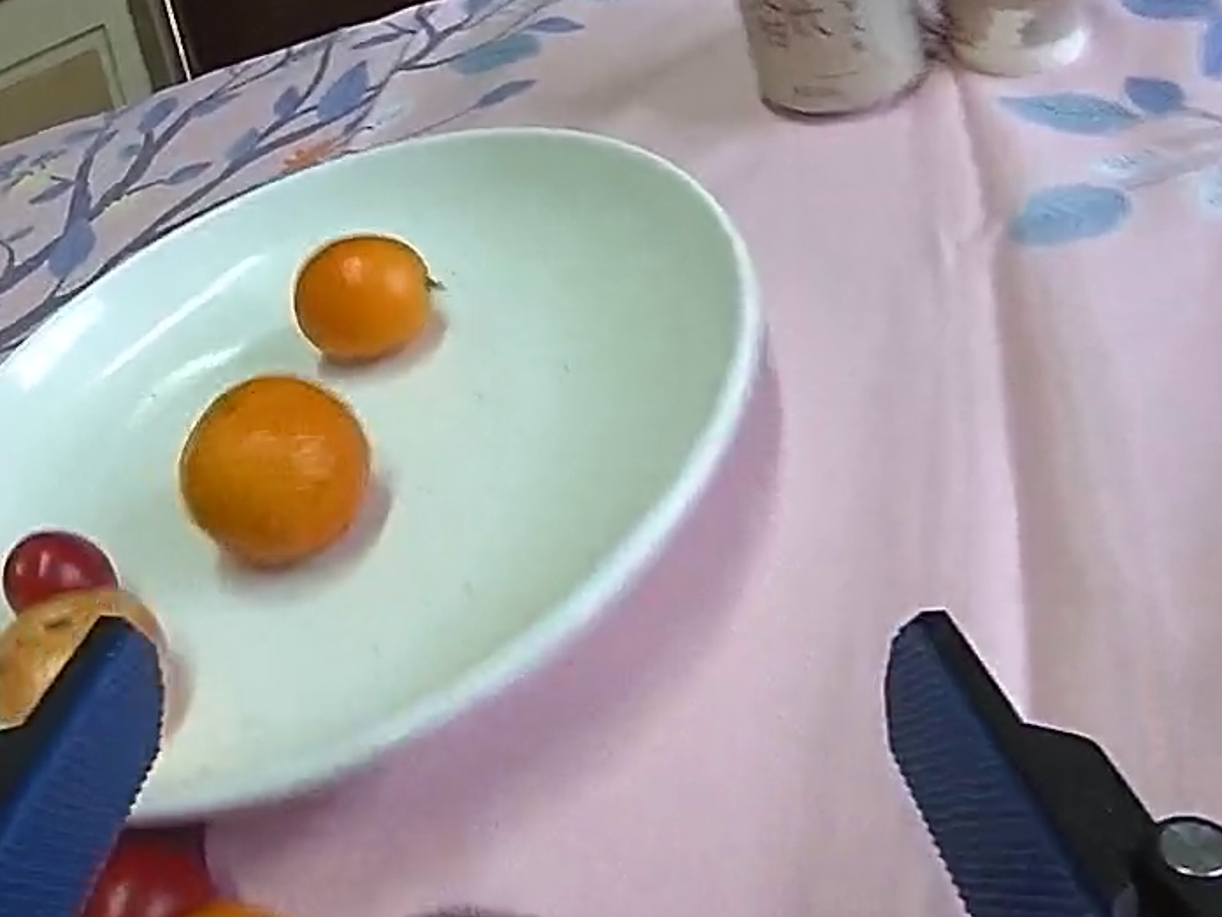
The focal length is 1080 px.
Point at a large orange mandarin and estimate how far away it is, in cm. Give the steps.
Position in the image: (273, 462)
Endpoints: (211, 404), (341, 535)
Size in pixels = √((341 - 211)² + (535 - 404)²) = 185 px
Actual size ≈ 4.5 cm
Distance from the camera = focal length × actual size / size in pixels = 1080 × 4.5 / 185 = 26.3 cm
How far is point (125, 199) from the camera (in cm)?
51.5
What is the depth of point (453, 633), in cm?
22.9
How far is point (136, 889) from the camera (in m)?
0.176
